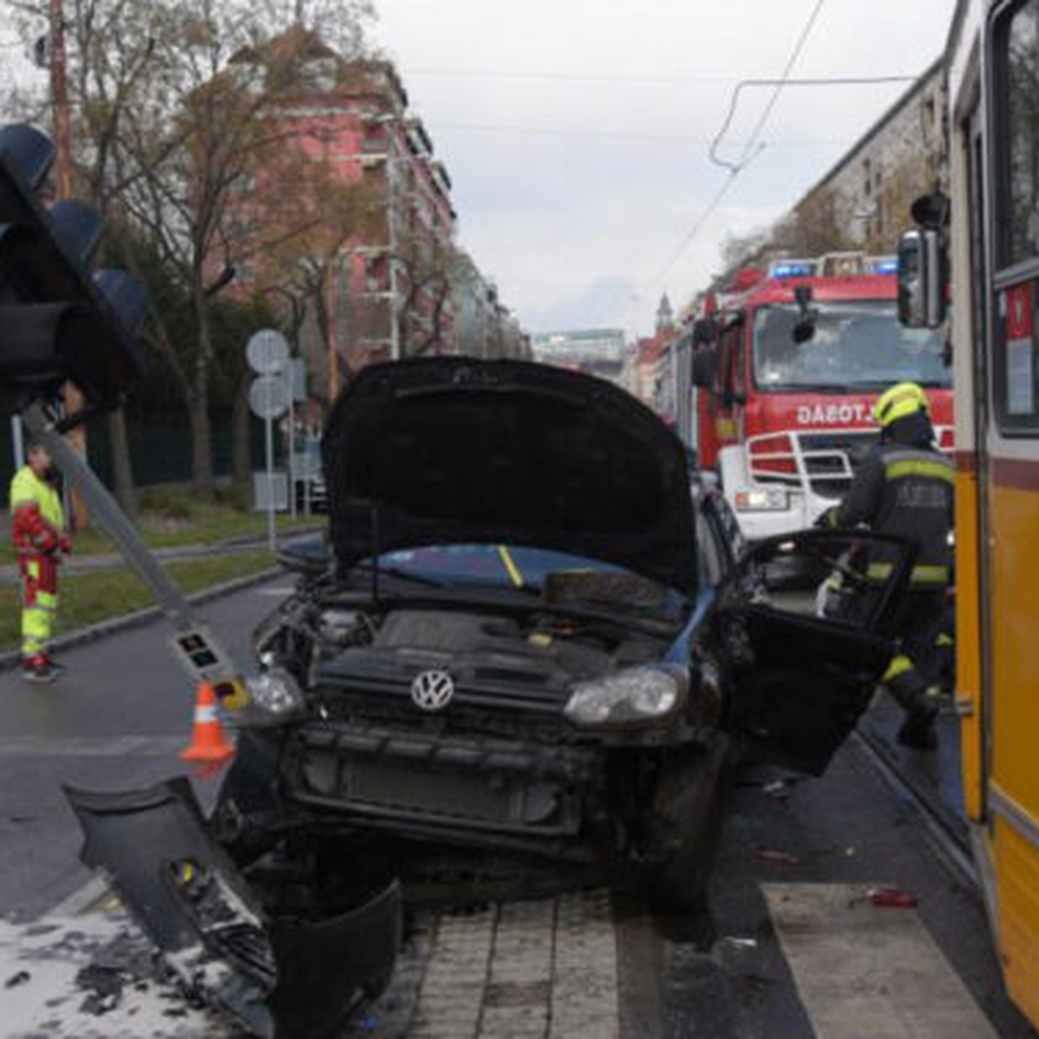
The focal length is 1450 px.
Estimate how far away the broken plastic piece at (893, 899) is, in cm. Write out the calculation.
Endpoints: (868, 896), (917, 899)
Physical size ≈ 19.1 cm
Apparent size = sqrt((917 - 868)^2 + (899 - 896)^2) = 49 px
Depth = focal length * physical size / apparent size = 1450 * 19.1 / 49 = 565.2 cm
